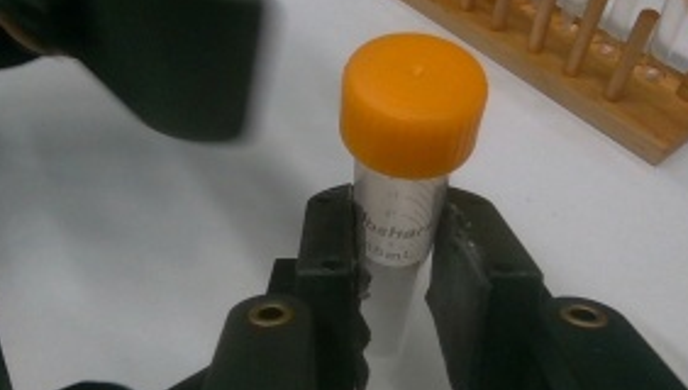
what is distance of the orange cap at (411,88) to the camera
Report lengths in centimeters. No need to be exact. Approx. 6 centimeters
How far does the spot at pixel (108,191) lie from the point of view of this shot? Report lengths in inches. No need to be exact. Approx. 12 inches
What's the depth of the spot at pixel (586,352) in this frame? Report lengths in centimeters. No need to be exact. Approx. 6 centimeters
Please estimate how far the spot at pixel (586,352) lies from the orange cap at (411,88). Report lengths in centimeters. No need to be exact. Approx. 4 centimeters
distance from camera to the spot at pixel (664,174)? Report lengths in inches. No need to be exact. Approx. 12 inches
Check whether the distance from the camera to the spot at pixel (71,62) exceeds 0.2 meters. Yes
